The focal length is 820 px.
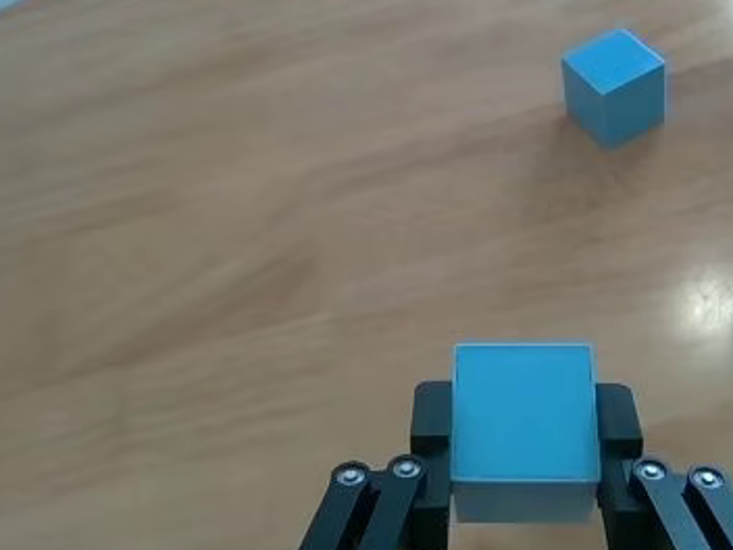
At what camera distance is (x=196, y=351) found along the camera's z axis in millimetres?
315

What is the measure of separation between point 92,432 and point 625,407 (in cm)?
20.6

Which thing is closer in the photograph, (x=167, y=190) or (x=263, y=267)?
(x=263, y=267)

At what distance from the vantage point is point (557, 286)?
288 mm

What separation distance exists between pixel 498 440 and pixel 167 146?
272 millimetres

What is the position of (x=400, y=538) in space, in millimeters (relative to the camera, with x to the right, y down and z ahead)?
(6, 42, 137)

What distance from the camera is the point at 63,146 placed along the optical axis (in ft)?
1.35

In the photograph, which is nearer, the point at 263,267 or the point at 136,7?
the point at 263,267

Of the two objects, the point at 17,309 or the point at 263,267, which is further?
the point at 17,309

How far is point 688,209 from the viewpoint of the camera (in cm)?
29.2

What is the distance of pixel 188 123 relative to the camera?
0.40m

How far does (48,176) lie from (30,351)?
100mm

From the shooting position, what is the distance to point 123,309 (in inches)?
13.27

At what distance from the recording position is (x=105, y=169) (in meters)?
0.39

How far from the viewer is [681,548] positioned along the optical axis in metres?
0.12

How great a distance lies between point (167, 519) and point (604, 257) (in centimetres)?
17.1

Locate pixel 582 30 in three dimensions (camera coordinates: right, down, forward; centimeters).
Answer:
(10.1, -11.5, 36.6)

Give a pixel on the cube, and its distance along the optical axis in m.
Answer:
(523,430), 0.165 m
